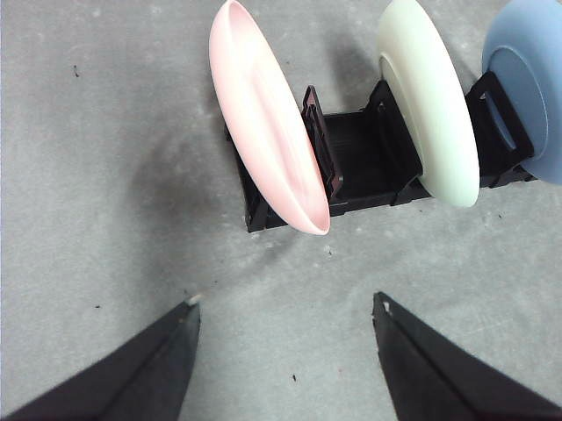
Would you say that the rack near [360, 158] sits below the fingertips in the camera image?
no
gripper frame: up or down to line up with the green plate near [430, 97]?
up
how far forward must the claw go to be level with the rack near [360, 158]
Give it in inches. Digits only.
13.1
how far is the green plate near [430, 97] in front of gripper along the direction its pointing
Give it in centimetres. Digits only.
19.7
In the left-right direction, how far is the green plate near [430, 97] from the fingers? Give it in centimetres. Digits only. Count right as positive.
10.3
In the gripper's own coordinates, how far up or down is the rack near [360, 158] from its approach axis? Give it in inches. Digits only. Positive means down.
1.2
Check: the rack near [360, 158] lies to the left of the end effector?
no
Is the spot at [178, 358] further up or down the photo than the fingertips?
down
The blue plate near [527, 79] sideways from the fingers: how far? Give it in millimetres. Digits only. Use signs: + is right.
226
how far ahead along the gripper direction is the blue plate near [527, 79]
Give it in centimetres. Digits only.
29.5
